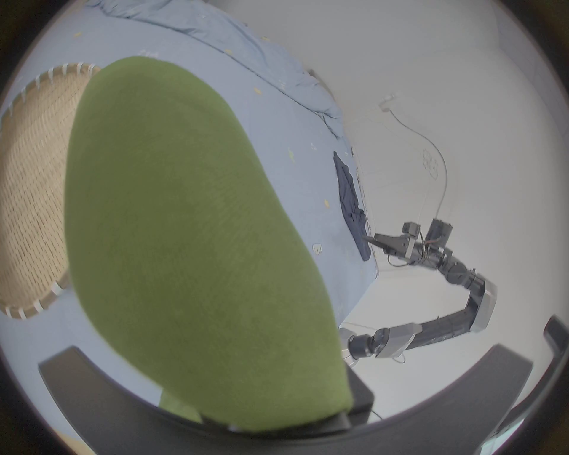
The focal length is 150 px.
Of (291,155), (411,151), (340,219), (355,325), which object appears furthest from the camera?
(355,325)

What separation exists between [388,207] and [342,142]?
0.585 m

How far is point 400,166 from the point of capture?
89.8 centimetres

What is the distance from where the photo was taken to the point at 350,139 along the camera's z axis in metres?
1.171

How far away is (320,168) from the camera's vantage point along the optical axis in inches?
22.95

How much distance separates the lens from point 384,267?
38.14 inches

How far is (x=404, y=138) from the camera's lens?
861mm

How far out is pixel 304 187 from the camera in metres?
0.462

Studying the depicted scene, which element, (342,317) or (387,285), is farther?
(387,285)

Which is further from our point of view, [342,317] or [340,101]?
[340,101]

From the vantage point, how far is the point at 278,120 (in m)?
0.429

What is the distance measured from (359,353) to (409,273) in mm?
764

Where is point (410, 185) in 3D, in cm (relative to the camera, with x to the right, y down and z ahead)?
(87.3, -28.9, 86.0)

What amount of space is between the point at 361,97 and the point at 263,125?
1427mm

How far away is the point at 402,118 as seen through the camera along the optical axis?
847mm

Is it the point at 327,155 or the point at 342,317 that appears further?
the point at 327,155

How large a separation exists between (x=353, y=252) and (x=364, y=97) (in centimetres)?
145.5

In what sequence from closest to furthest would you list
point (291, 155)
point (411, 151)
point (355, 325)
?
point (291, 155)
point (411, 151)
point (355, 325)

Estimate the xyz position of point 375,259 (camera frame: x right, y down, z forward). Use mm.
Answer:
(671, 237, 1015)

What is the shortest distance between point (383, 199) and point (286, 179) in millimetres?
940

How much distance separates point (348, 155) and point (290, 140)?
0.755m

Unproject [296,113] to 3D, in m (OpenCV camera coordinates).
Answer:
(0.049, -0.467, 0.539)

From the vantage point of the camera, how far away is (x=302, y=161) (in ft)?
1.600
